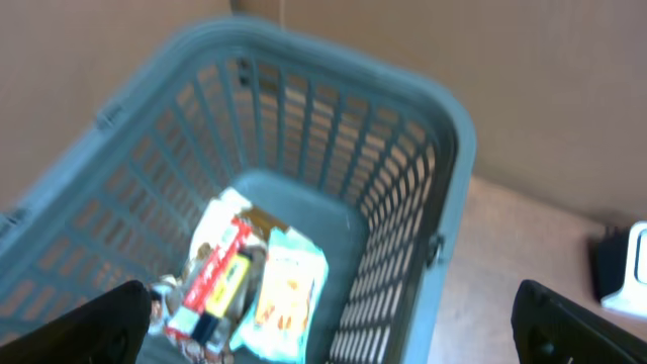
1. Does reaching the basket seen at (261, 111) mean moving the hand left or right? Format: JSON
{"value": "left"}
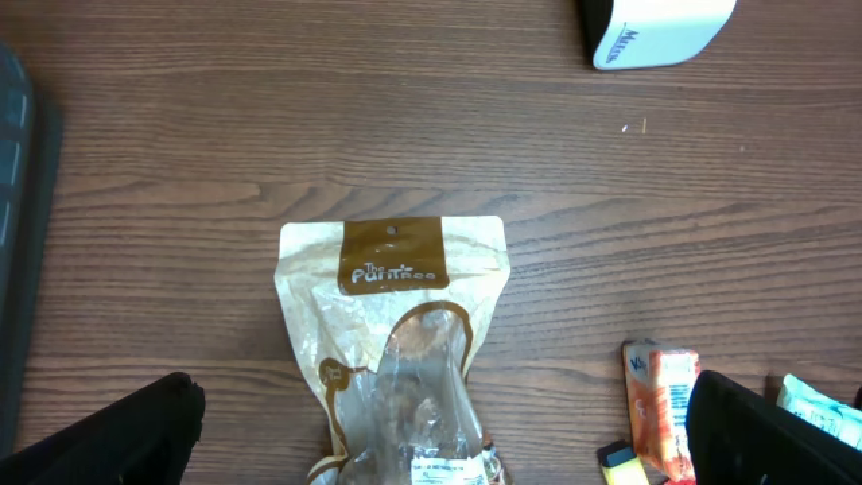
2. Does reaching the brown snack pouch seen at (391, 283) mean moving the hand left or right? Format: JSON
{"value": "left"}
